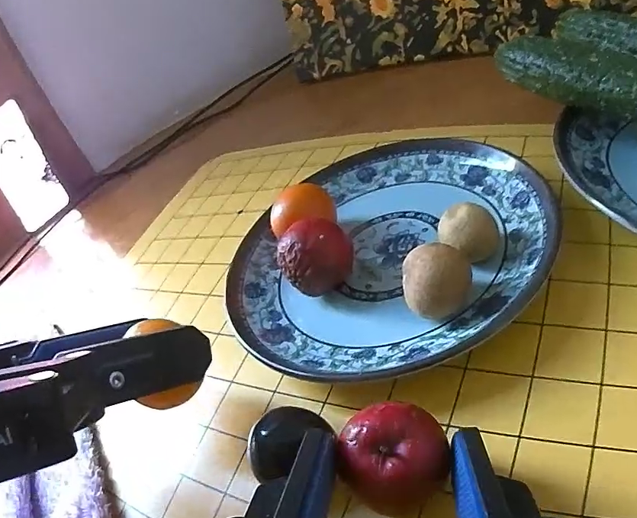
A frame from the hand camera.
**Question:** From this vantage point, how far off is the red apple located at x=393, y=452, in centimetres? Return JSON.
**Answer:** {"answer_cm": 10.7}

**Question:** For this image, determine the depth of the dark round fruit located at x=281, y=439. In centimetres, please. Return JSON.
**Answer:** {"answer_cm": 13.5}

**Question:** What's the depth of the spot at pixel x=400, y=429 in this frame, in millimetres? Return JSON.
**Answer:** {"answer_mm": 110}

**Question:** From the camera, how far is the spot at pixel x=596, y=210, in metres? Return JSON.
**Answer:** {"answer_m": 0.180}

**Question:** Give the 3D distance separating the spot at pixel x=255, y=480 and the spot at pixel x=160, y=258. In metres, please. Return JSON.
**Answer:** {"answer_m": 0.185}

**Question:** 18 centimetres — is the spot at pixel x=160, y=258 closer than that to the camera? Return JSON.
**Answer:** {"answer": false}

